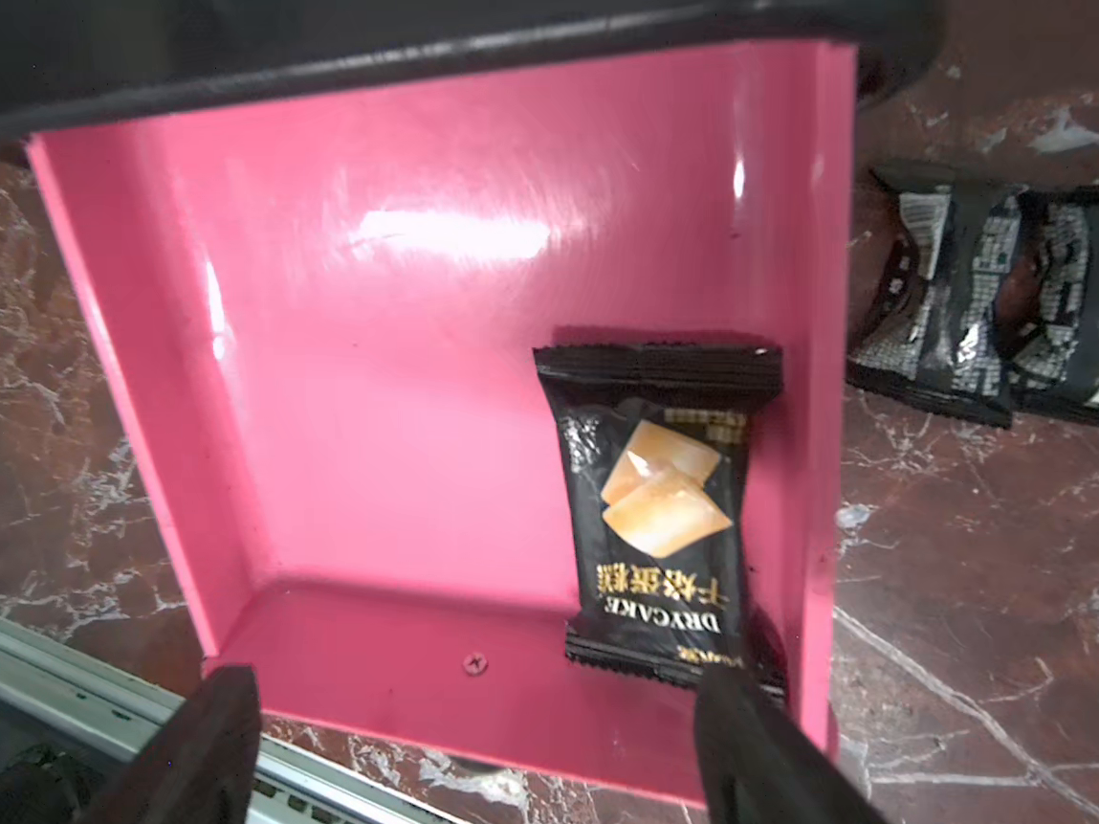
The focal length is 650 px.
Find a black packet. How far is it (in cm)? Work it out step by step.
Location: (651, 405)
Edges: (658, 345), (661, 680)
Span in the image = √((661 − 658)² + (680 − 345)²) = 335 px
Actual span ≈ 8.2 cm
Distance = focal length × actual span ÷ span in the image = 650 × 8.2 ÷ 335 = 15.9 cm
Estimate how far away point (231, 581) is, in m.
0.21
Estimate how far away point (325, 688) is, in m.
0.19
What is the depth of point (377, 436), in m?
0.19
